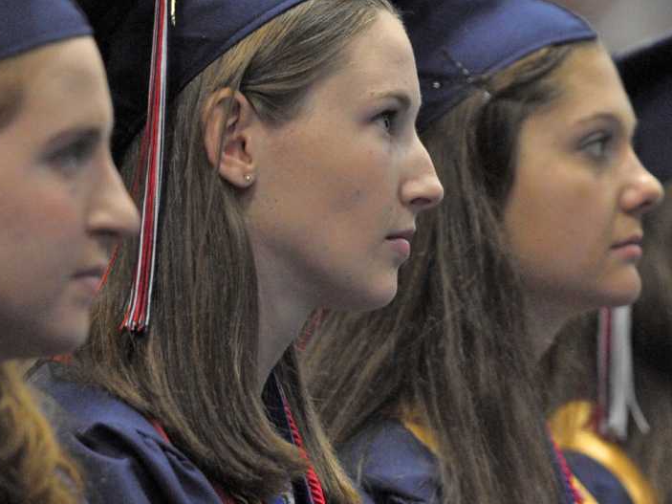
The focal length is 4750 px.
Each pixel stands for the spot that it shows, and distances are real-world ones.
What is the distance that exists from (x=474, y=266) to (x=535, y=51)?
363 millimetres

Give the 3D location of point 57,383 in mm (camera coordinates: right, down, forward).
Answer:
(-312, 148, 5333)

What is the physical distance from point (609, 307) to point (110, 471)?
1862 millimetres

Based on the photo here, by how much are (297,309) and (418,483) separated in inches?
24.0

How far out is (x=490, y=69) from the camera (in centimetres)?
647

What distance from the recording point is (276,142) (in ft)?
17.9

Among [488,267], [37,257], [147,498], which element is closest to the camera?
[37,257]

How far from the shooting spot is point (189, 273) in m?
5.40

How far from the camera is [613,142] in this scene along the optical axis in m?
6.63

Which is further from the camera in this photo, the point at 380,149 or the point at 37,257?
the point at 380,149

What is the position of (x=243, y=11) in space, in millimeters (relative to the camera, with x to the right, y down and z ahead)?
(-107, -276, 5473)

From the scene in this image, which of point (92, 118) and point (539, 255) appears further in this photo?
point (539, 255)

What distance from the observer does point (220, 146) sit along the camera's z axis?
546 cm

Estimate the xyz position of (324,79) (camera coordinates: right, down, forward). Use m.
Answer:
(-0.01, -0.20, 5.48)

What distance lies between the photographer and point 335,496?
5.57 m

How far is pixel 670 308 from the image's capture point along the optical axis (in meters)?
7.32

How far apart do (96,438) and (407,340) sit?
133cm

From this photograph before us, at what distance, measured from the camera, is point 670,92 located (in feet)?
25.1

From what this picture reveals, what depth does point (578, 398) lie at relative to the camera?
24.2 ft

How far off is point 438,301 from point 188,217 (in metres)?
0.89

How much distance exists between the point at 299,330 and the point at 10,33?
1.39 meters

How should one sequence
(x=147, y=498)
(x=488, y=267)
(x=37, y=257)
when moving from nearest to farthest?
(x=37, y=257) < (x=147, y=498) < (x=488, y=267)

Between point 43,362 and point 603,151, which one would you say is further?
point 603,151
